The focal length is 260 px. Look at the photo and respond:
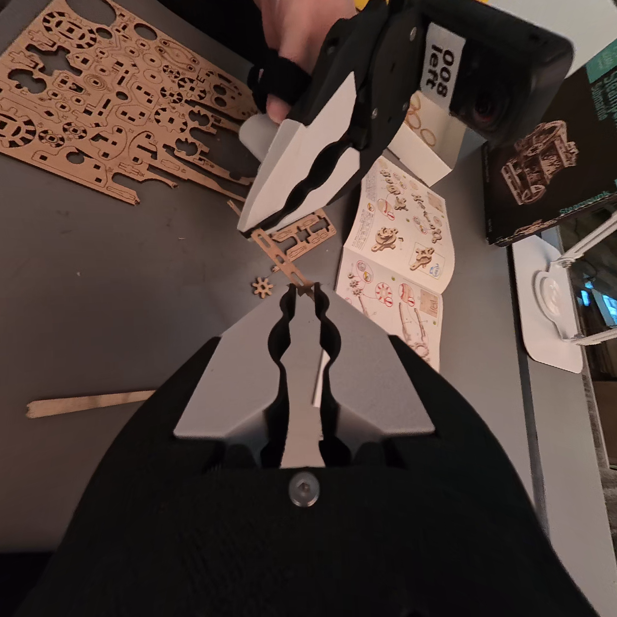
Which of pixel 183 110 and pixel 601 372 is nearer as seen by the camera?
pixel 183 110

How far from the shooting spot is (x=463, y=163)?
1.326 ft

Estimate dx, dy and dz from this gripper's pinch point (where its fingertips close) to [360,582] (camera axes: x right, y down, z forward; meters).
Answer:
(0.010, 0.055, -0.114)

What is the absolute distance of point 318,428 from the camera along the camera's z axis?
0.681ft

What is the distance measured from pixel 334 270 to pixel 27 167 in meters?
0.23

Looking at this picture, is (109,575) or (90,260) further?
(90,260)

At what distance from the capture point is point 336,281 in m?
0.25

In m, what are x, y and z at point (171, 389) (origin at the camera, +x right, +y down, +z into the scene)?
(-0.040, 0.024, 0.075)

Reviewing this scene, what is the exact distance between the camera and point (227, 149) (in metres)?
0.23

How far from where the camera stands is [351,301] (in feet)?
0.82

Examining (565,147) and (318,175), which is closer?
(318,175)

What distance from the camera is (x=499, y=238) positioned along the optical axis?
36.6cm

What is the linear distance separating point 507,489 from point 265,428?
56mm

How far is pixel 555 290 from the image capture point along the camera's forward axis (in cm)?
41.7

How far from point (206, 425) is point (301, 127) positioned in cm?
14.2

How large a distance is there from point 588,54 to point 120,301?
3518 millimetres

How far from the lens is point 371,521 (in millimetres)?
46

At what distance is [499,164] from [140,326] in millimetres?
519

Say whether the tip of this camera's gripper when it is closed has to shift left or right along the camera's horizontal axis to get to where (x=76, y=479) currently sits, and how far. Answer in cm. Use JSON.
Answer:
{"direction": "left", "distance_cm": 12.5}

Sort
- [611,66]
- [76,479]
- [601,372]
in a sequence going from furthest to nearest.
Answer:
[601,372] → [611,66] → [76,479]

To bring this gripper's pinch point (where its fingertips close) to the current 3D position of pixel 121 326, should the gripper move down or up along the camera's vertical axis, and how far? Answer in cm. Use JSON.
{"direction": "down", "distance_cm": 2.4}

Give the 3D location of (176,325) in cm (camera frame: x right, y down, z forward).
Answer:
(-9.1, 1.1, 18.0)

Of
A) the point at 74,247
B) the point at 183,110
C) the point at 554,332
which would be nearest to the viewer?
the point at 74,247

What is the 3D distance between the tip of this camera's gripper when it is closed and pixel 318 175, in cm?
7.8

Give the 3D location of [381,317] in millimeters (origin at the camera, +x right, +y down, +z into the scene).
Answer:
(74, 9, 261)

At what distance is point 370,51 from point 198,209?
0.15 meters

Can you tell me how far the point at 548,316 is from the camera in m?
0.40
